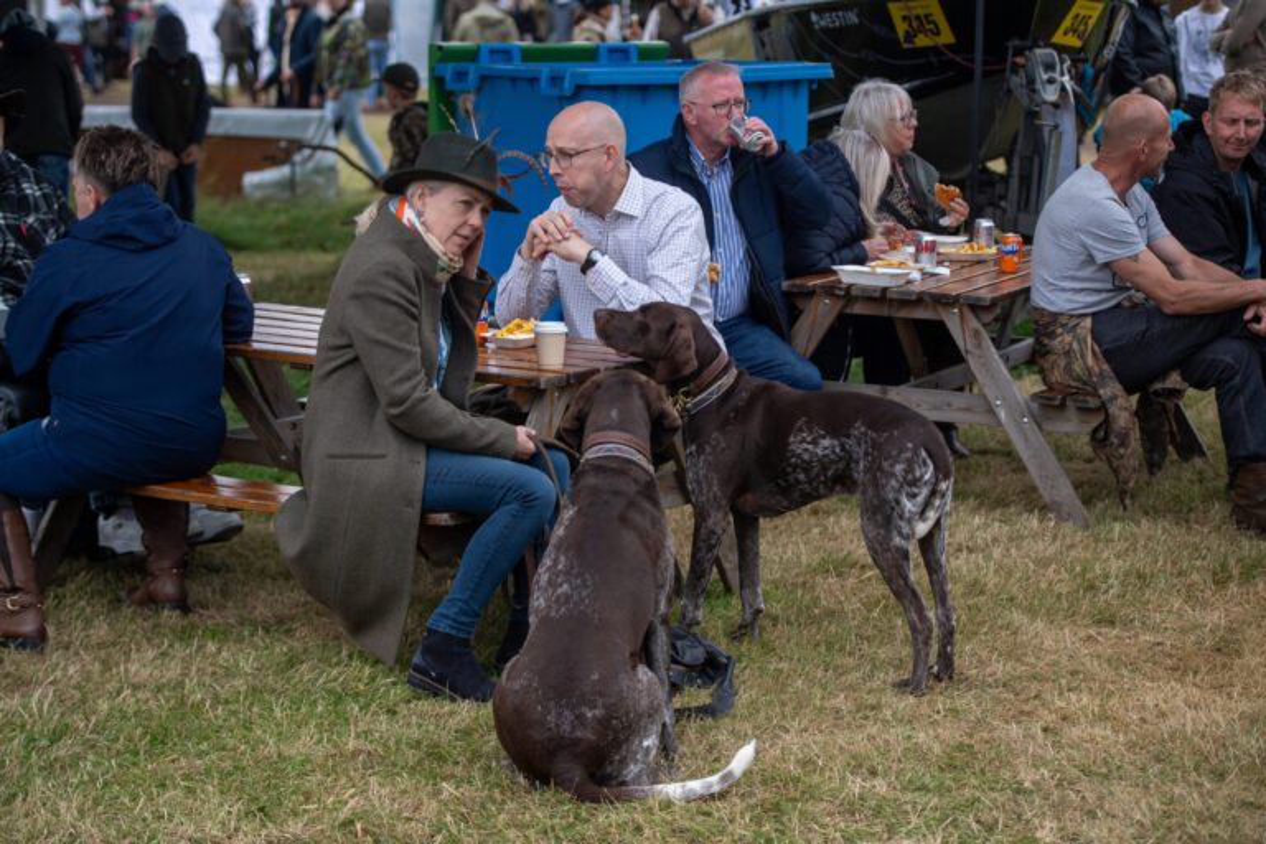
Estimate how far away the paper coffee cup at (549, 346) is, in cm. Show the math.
Edges: (551, 321), (551, 370)
Physical size ≈ 15.2 cm
Size in the image = 370 − 321 = 49 px
Focal length ≈ 1630 px
Depth = focal length × physical size ÷ size in the image = 1630 × 15.2 ÷ 49 = 505.6 cm
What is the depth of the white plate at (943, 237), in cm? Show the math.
Edges: (919, 235), (968, 238)
Physical size ≈ 21.8 cm
Size in the image = √((968 − 919)² + (238 − 235)²) = 49 px
Depth = focal length × physical size ÷ size in the image = 1630 × 21.8 ÷ 49 = 725.2 cm
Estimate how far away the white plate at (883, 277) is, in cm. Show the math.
Edges: (832, 270), (922, 275)
Physical size ≈ 35.6 cm
Size in the image = √((922 − 832)² + (275 − 270)²) = 90 px
Depth = focal length × physical size ÷ size in the image = 1630 × 35.6 ÷ 90 = 644.8 cm
